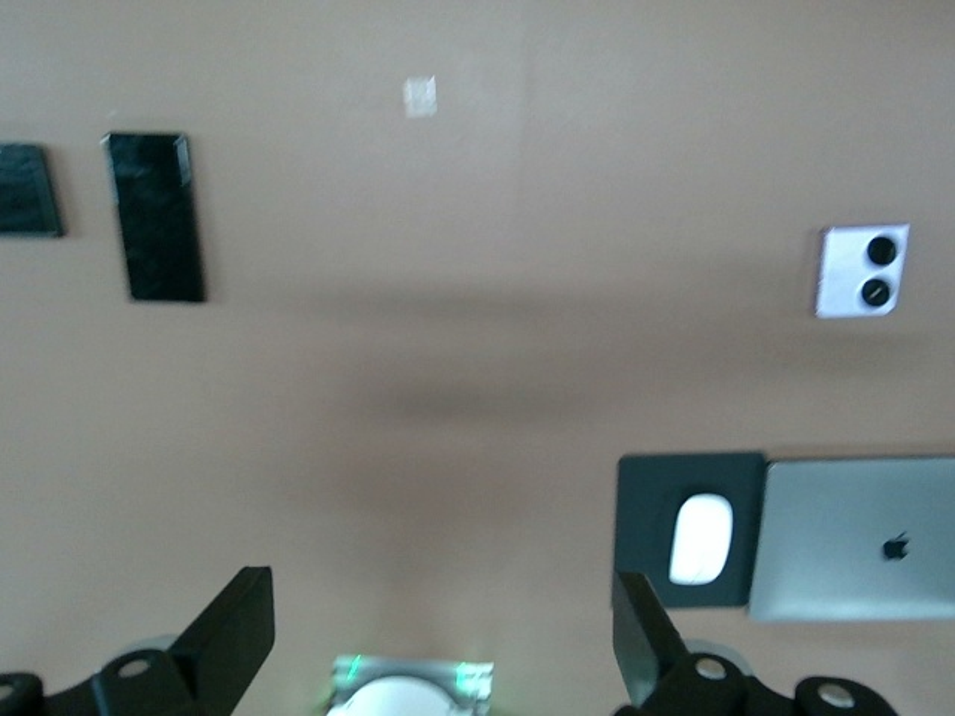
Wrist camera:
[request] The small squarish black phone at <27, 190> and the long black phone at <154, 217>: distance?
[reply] 0.114 m
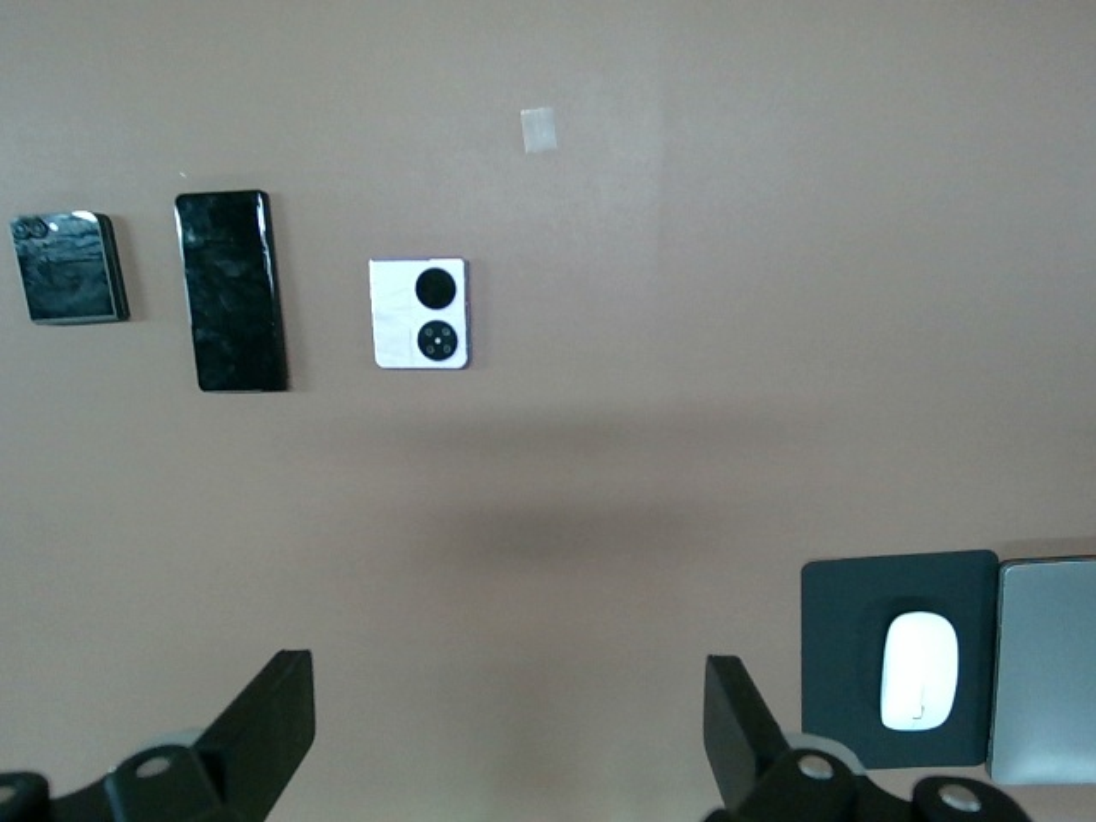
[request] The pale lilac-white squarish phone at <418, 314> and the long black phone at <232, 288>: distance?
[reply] 0.152 m
